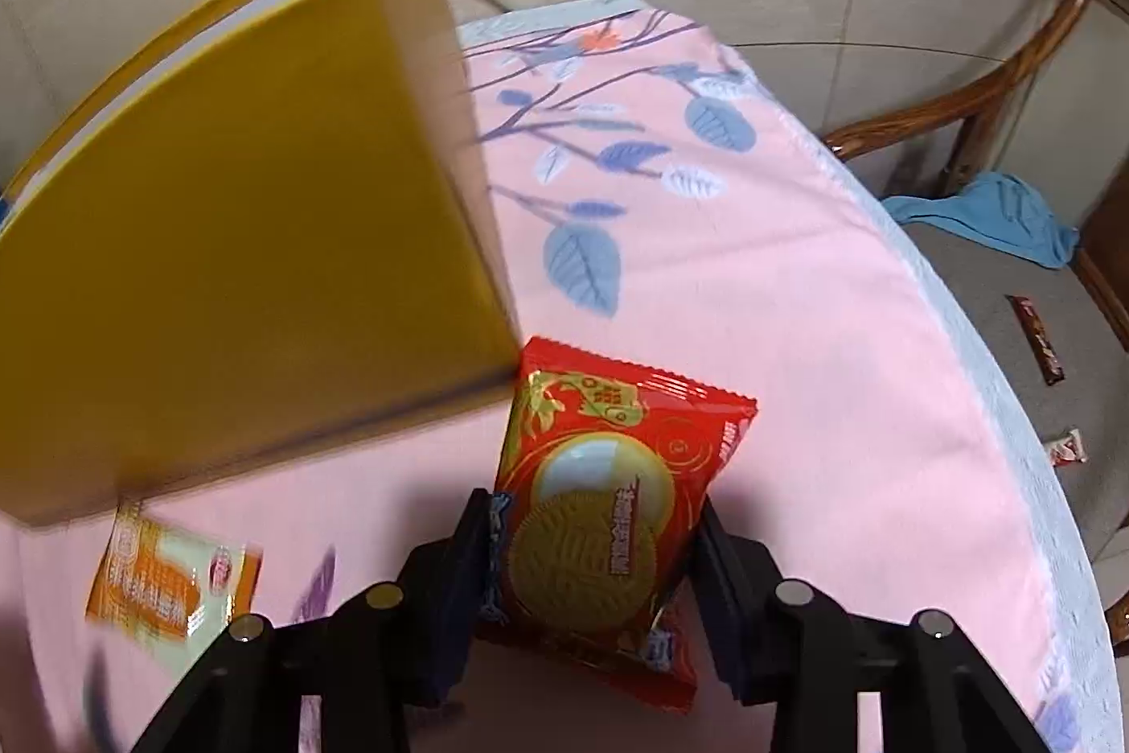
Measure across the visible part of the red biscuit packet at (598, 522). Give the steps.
Real span ~ 4.4 cm
Opposite edges: (493, 499), (689, 542)
Apparent span = sqrt((689 - 493)**2 + (542 - 499)**2) = 201 px
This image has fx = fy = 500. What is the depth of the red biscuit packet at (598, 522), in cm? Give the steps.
Distance from the camera = focal length * real span / apparent span = 500 * 4.4 / 201 = 10.9 cm
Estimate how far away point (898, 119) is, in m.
0.40
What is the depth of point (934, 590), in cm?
10.5
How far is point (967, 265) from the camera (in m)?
0.46
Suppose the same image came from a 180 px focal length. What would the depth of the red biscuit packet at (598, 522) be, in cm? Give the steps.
Distance from the camera = focal length * real span / apparent span = 180 * 4.4 / 201 = 3.9 cm
